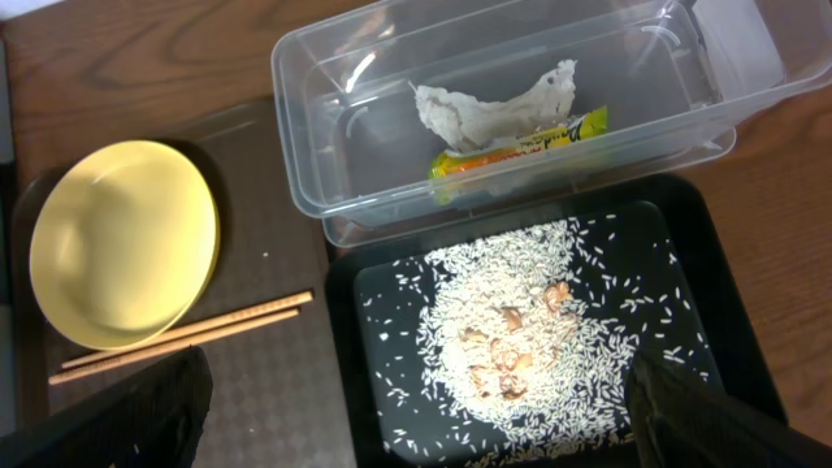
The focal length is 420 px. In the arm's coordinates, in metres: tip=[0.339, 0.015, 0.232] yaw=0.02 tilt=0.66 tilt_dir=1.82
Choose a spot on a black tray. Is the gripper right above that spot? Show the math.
Black tray: at (659, 200)
Where the gripper would land: (465, 341)
Gap right in the image ≈ 0.149 m
Gap up in the image ≈ 0.106 m
Image right, in the arm's axes = (cos(yaw), sin(yaw)) = (cos(0.02), sin(0.02)) = (1.000, 0.020)
Image up, in the arm's axes = (-sin(yaw), cos(yaw)) = (-0.020, 1.000)
Move = gap right × image right + gap up × image up = 0.149 × (1.000, 0.020) + 0.106 × (-0.020, 1.000) = (0.147, 0.109) m
Target = tip + move = (0.339, 0.015) + (0.147, 0.109) = (0.486, 0.124) m
Distance to move = √(0.147² + 0.109²) = 0.183 m
Lined up (within 0.02 m)? 0.183 ≥ 0.02, so no
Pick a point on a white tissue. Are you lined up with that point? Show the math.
White tissue: at (466, 121)
Where the gripper would land: (465, 341)
Gap right in the image ≈ 0.004 m
Gap up in the image ≈ 0.169 m
Image right, in the arm's axes = (cos(yaw), sin(yaw)) = (cos(0.02), sin(0.02)) = (1.000, 0.020)
Image up, in the arm's axes = (-sin(yaw), cos(yaw)) = (-0.020, 1.000)
Move = gap right × image right + gap up × image up = 0.004 × (1.000, 0.020) + 0.169 × (-0.020, 1.000) = (0.001, 0.169) m
Target = tip + move = (0.339, 0.015) + (0.001, 0.169) = (0.340, 0.184) m
Distance to move = √(0.001² + 0.169²) = 0.169 m
Lined up (within 0.02 m)? 0.169 ≥ 0.02, so no
